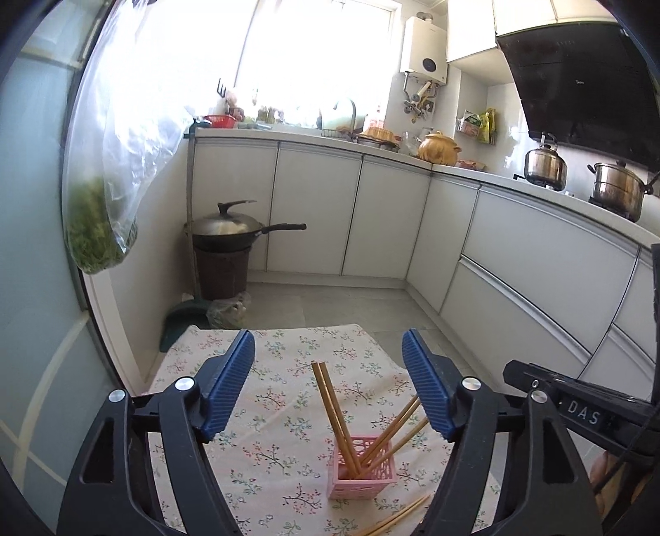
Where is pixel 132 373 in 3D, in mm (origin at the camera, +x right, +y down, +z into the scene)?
(-408, 214, 373)

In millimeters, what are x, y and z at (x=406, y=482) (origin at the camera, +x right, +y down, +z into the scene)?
(122, 342, 288)

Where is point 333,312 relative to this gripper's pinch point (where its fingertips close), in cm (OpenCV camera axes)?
(1.5, 17.2, 109.1)

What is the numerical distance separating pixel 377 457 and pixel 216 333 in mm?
447

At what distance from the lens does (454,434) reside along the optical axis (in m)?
0.064

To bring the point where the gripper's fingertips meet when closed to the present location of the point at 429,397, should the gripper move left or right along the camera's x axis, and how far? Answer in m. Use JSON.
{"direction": "right", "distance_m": 0.040}

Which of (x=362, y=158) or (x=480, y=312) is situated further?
(x=362, y=158)

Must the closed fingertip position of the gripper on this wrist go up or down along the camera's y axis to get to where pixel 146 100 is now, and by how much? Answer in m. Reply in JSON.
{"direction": "up", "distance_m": 0.242}

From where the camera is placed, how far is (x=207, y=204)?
1076 millimetres

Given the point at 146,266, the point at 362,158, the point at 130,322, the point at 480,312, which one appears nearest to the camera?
the point at 130,322

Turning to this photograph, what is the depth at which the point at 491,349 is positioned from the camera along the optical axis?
0.799 meters

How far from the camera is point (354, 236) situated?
131.0cm

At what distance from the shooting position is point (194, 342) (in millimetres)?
512

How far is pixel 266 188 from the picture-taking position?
1111 millimetres

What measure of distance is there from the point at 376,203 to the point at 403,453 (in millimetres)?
1126

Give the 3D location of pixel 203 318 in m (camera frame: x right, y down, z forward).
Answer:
(-0.466, 0.182, 0.844)

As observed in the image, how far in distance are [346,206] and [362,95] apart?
101.2cm

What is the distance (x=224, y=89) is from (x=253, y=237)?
1.057 metres

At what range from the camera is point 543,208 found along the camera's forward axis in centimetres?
59.1

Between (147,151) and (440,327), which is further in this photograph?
(440,327)

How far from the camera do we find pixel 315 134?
147.8 cm

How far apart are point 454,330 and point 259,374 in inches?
35.53

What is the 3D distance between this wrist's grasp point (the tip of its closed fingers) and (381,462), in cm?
25.2

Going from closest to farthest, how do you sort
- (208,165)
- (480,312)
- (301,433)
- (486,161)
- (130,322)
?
(301,433)
(130,322)
(480,312)
(208,165)
(486,161)

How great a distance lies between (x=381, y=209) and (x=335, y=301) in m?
0.528

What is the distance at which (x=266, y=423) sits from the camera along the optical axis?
0.368m
